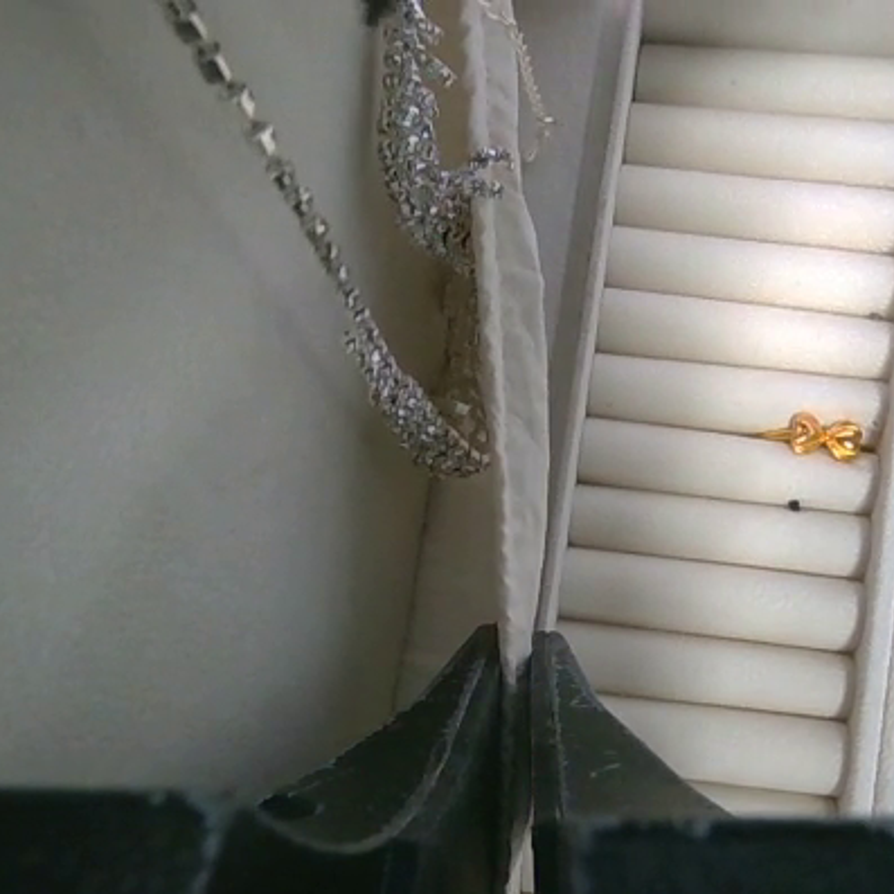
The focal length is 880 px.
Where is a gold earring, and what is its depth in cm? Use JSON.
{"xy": [807, 437], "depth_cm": 17.2}
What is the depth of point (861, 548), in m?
0.170
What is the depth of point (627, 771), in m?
0.087
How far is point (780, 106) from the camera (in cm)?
17.4
